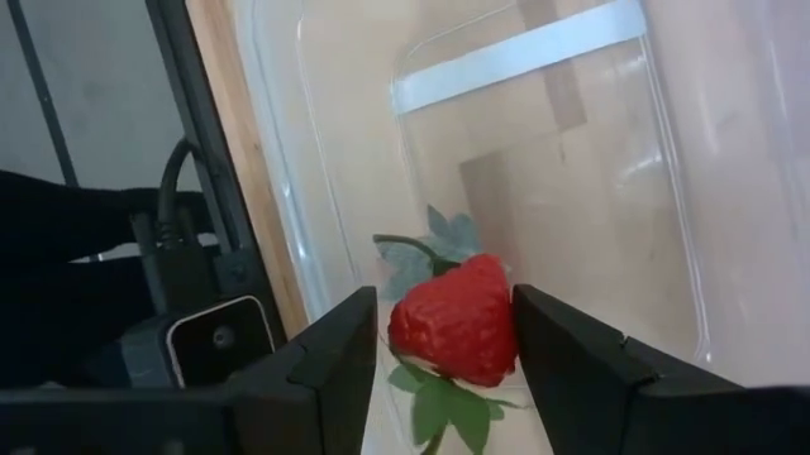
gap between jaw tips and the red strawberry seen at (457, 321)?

Roughly 0.010 m.

